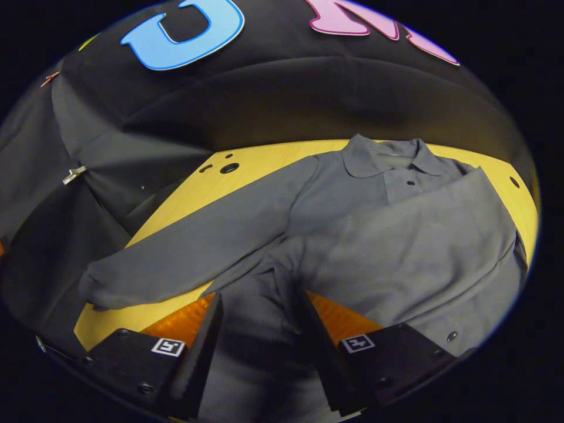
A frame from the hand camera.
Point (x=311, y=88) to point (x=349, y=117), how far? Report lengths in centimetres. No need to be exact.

Approximately 12 cm.

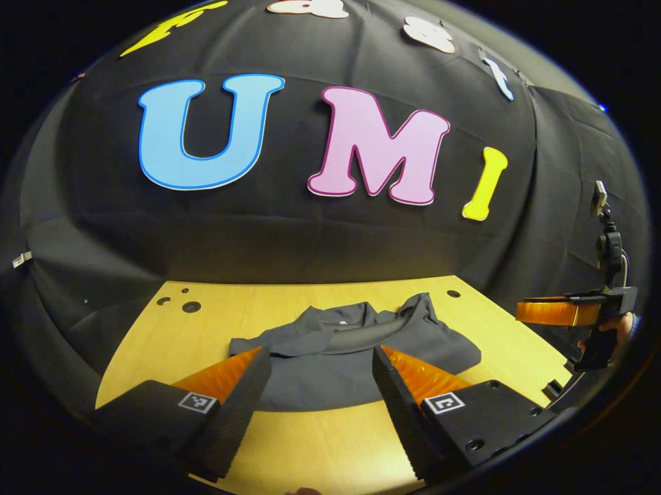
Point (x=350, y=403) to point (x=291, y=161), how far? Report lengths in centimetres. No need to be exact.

Approximately 54 cm.

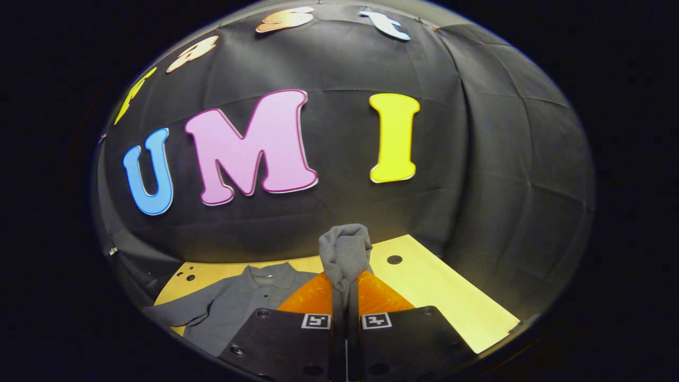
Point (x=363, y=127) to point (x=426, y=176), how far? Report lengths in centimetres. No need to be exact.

Approximately 27 cm.

